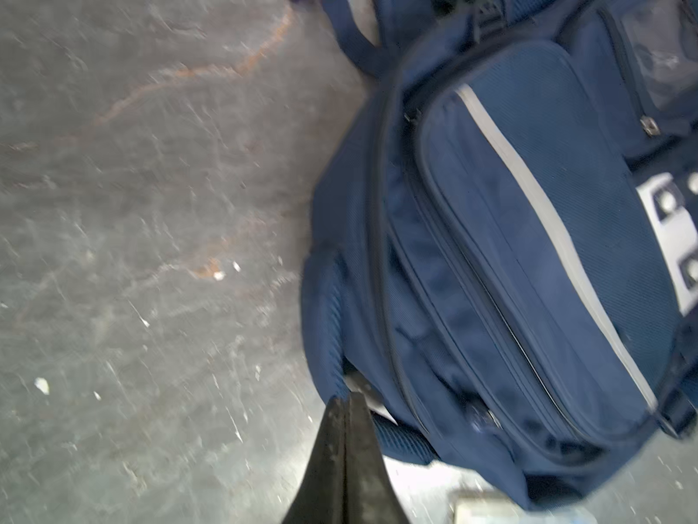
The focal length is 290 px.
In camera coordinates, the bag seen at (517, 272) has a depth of 18 cm.
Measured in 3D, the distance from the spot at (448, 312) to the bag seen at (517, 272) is 5 cm.
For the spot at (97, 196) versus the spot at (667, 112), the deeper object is the spot at (667, 112).
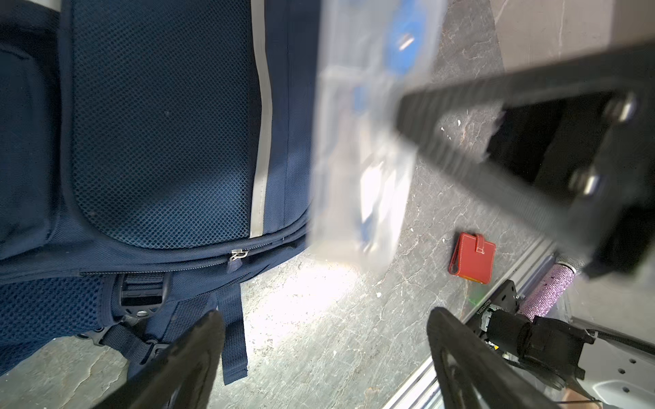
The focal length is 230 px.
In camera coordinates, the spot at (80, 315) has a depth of 17 cm.
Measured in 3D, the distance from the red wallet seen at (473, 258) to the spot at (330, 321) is 30 cm.
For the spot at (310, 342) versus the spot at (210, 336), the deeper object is the spot at (310, 342).
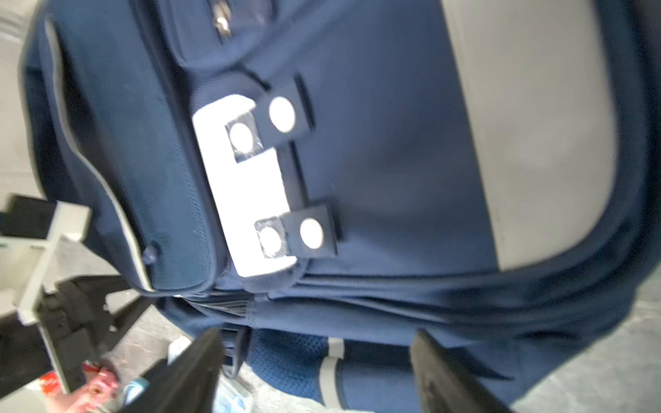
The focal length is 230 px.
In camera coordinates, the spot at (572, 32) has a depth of 8 cm.
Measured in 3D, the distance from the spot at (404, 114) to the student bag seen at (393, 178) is 3 cm.
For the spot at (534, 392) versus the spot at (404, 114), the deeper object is the spot at (534, 392).
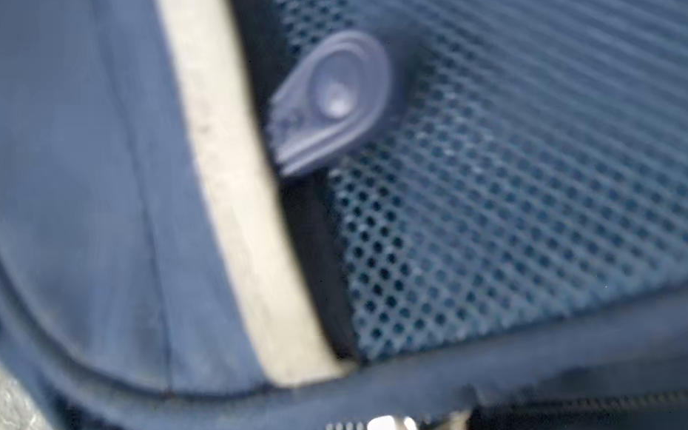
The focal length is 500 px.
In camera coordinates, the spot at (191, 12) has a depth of 7 cm.
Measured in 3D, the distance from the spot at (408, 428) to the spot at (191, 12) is 7 cm.
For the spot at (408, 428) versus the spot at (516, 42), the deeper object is the spot at (408, 428).
